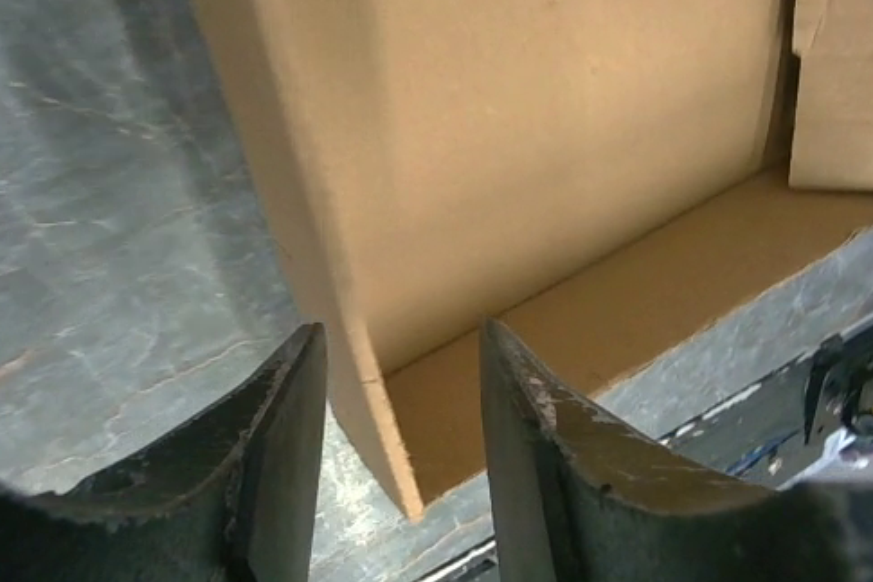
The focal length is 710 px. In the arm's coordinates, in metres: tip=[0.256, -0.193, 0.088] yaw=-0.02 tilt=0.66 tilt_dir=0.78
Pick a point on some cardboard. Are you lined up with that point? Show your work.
Cardboard: at (495, 33)
Spot straight below the gripper: (358, 299)
Gap right in the image ≈ 0.077 m
Gap up in the image ≈ 0.049 m
Image right, in the arm's axes = (cos(yaw), sin(yaw)) = (cos(-0.02), sin(-0.02)) = (1.000, -0.020)
Image up, in the arm's axes = (-sin(yaw), cos(yaw)) = (0.020, 1.000)
Move = gap right × image right + gap up × image up = 0.077 × (1.000, -0.020) + 0.049 × (0.020, 1.000) = (0.078, 0.047) m
Target = tip + move = (0.256, -0.193) + (0.078, 0.047) = (0.334, -0.146) m
Length of the move = √(0.078² + 0.047²) = 0.091 m
Lined up (within 0.02 m)? 0.091 ≥ 0.02, so no
